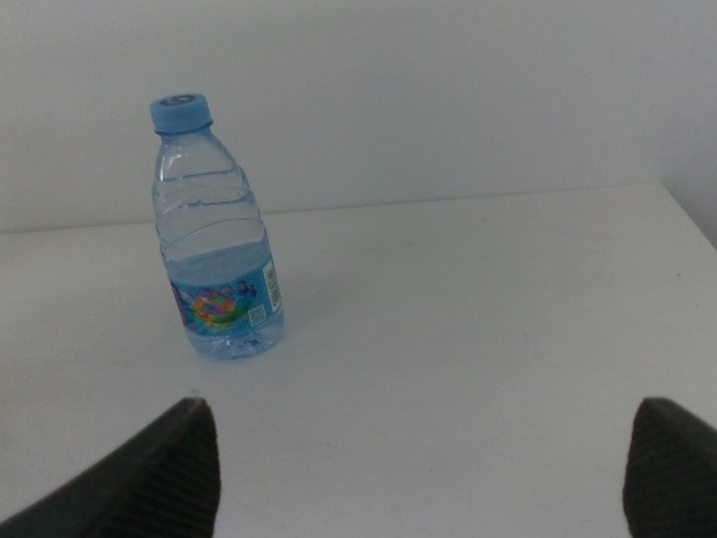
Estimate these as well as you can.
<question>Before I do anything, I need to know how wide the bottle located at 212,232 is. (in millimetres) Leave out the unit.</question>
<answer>62</answer>
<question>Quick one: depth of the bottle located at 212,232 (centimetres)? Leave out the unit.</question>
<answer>41.0</answer>
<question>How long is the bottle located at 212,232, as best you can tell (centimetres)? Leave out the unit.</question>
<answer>16.8</answer>
